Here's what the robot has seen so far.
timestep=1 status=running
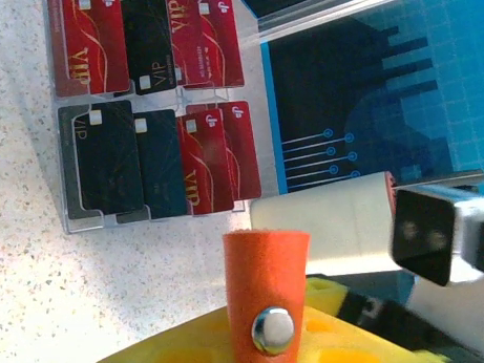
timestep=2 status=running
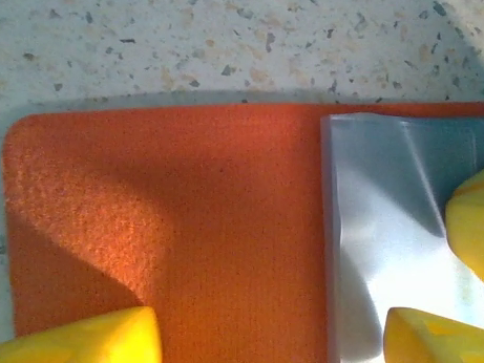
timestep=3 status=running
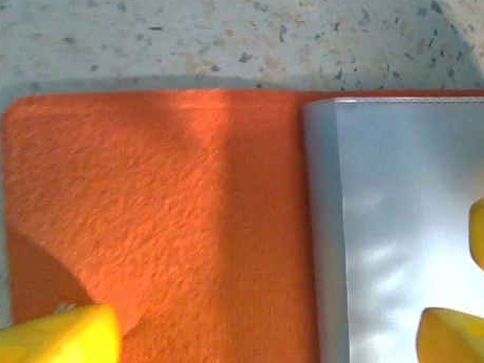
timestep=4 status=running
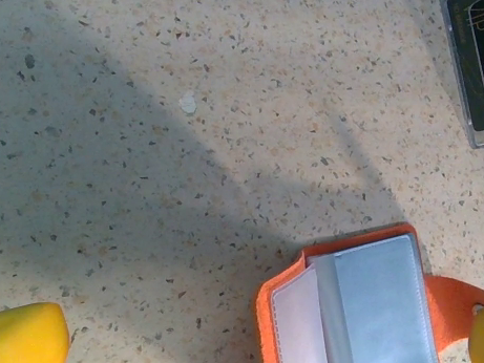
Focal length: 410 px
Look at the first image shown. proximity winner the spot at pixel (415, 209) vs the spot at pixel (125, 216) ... spot at pixel (415, 209)
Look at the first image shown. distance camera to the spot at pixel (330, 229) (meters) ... 0.553
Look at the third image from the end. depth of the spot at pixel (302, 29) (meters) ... 0.106
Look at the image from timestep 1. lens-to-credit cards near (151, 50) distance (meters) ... 0.337
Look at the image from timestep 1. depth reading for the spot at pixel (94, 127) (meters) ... 0.311
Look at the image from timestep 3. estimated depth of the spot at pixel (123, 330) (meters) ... 0.099
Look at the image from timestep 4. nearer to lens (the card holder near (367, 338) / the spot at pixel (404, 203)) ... card holder near (367, 338)
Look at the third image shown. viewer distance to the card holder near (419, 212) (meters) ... 0.110
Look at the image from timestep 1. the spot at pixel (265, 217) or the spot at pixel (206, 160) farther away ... spot at pixel (265, 217)
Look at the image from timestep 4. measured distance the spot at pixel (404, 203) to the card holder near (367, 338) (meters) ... 0.076
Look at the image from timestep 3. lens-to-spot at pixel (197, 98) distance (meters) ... 0.106
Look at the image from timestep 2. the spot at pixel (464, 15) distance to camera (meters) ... 0.119
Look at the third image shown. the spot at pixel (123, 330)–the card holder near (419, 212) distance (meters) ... 0.083
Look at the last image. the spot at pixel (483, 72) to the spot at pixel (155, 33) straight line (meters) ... 0.193
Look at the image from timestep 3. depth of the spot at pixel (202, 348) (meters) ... 0.104
